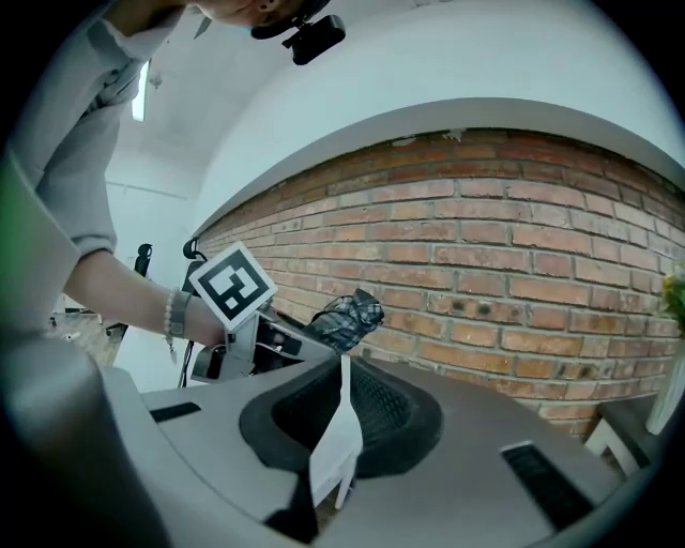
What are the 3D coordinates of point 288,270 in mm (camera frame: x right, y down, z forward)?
(-253, -16, 719)

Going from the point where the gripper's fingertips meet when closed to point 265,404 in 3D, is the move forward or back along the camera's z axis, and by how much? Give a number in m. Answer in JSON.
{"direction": "back", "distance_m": 0.060}

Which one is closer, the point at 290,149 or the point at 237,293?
the point at 237,293

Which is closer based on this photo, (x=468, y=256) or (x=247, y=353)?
(x=247, y=353)

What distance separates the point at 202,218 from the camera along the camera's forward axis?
1.61 metres

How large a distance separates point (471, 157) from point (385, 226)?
0.33 meters

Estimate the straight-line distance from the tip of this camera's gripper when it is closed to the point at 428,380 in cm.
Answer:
6.4

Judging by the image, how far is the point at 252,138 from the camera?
861 mm

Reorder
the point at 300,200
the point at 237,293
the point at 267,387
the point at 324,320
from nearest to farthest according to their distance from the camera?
the point at 267,387 → the point at 237,293 → the point at 324,320 → the point at 300,200

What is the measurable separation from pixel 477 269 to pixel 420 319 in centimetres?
18.7

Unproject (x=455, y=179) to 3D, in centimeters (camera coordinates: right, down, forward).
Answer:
(30.3, -25.6, 35.0)

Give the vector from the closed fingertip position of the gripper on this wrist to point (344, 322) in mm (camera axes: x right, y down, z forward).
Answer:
(8, 16, 115)

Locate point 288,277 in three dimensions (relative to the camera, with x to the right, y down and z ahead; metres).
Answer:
(-0.252, 0.019, 0.715)

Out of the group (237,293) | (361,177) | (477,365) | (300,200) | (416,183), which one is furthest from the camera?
(300,200)

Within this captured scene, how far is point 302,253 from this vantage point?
666 mm

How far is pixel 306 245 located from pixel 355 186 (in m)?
0.30

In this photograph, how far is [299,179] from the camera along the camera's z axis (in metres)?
0.72

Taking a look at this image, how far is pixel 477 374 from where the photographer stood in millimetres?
282

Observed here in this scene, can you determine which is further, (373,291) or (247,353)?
(373,291)

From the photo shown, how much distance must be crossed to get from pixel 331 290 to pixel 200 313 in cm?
43.2

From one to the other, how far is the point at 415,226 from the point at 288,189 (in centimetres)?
68.3

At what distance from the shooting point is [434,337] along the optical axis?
356 millimetres

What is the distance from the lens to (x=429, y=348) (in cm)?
35.9

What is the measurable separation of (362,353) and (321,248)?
1.284 feet

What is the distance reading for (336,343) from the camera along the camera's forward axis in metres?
0.21

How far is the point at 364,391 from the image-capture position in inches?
3.08

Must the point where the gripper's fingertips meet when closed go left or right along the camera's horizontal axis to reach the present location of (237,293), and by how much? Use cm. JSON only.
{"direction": "left", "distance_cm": 9.5}
